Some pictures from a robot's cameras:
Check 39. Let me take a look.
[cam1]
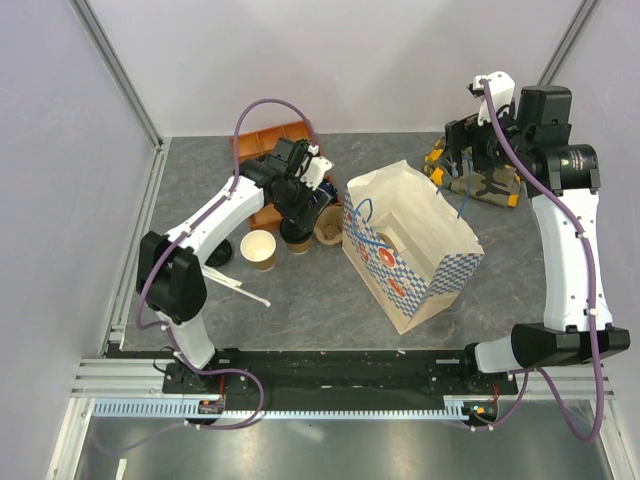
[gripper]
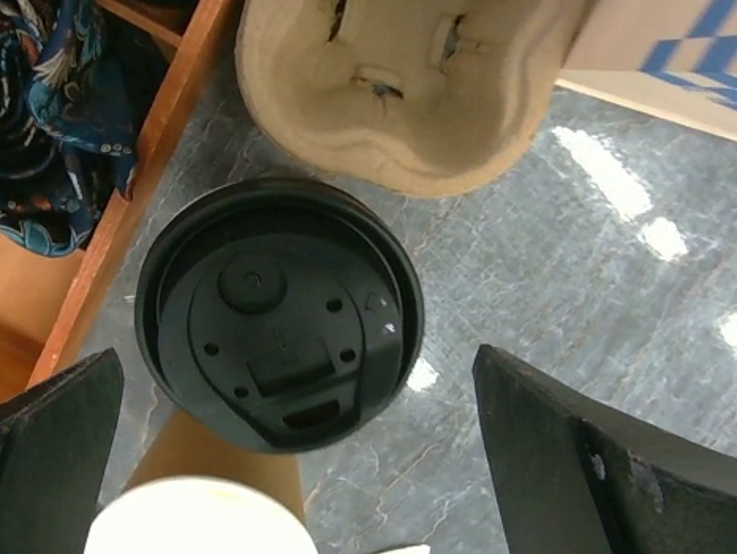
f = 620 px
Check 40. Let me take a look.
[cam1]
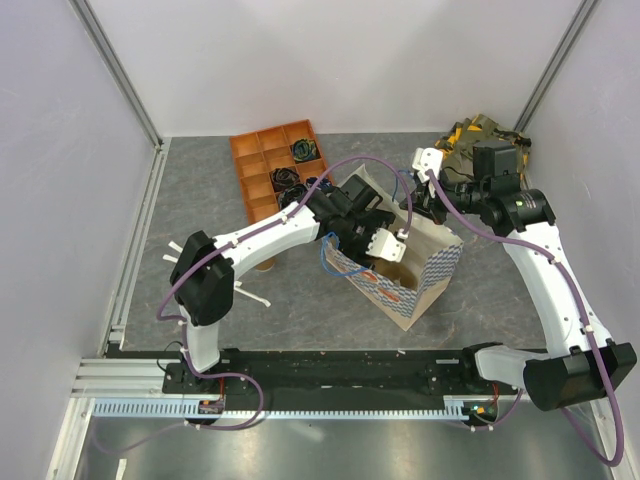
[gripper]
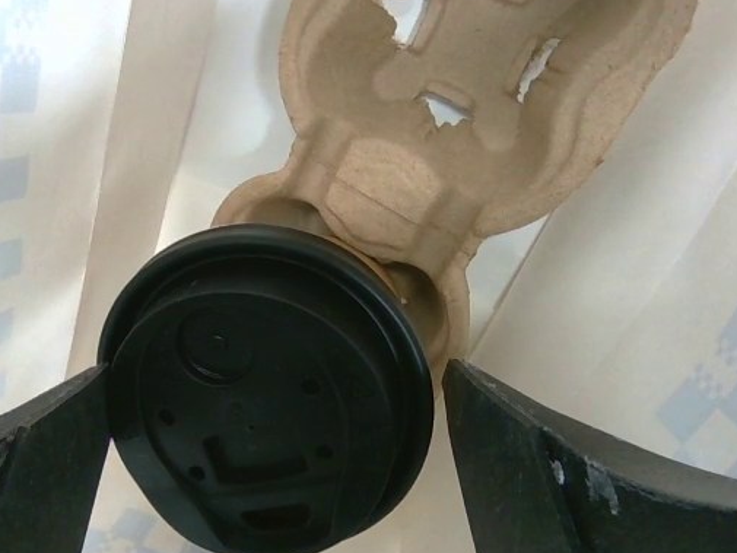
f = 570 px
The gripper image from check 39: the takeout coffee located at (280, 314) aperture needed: 8 cm
